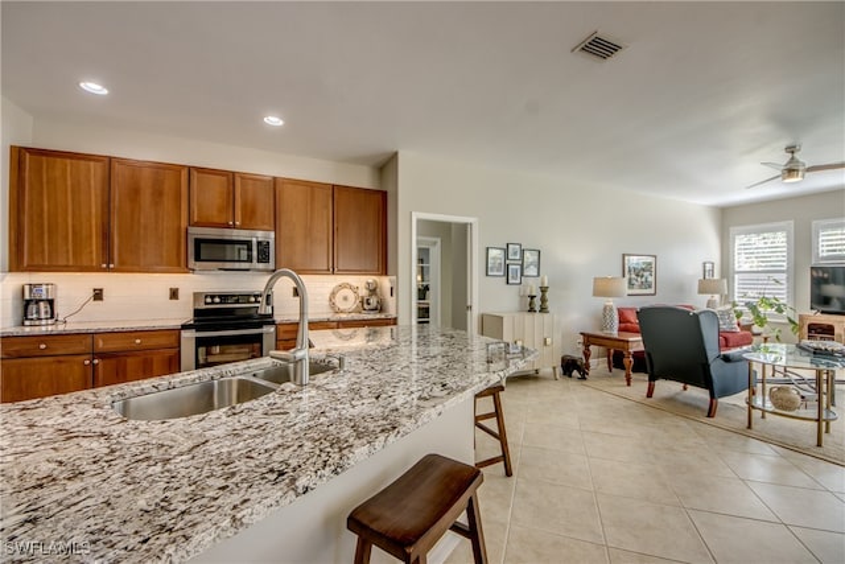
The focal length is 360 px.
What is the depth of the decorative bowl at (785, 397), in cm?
295.9
